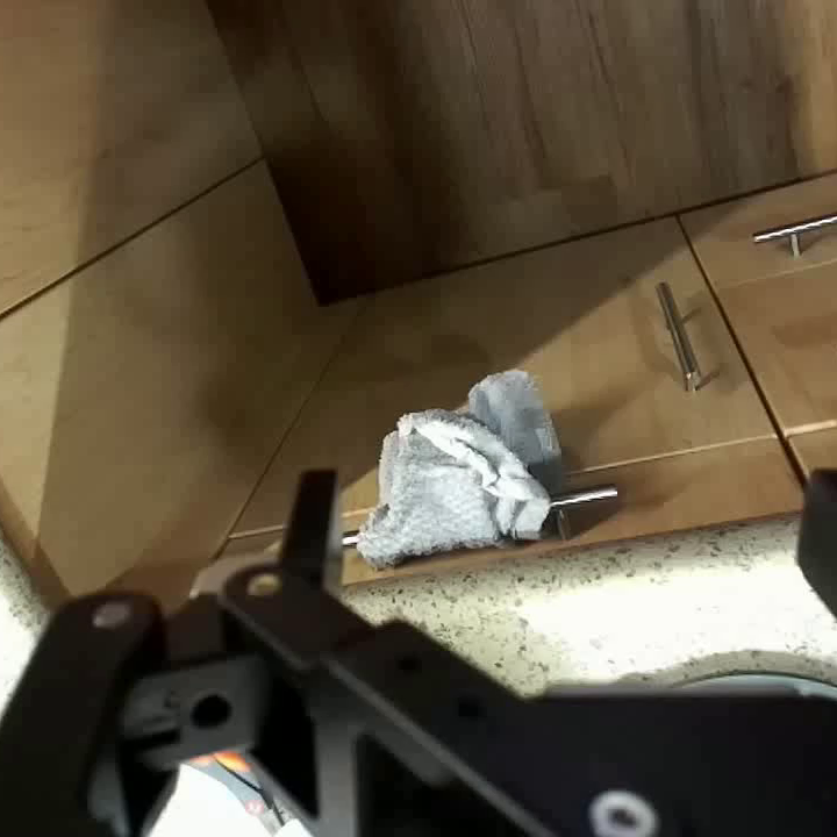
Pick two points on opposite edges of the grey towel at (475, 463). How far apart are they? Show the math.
Physical size: about 12.3 cm
Endpoints: (378, 481), (561, 448)
Apparent size = sqrt((561 - 378)^2 + (481 - 448)^2) = 186 px
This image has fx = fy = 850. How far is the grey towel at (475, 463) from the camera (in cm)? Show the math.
Distance = focal length * physical size / apparent size = 850 * 12.3 / 186 = 56.2 cm
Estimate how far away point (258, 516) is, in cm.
69.7
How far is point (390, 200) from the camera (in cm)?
121.2
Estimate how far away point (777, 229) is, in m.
0.870
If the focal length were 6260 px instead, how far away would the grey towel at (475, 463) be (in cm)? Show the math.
Distance = focal length * physical size / apparent size = 6260 * 12.3 / 186 = 414.0 cm
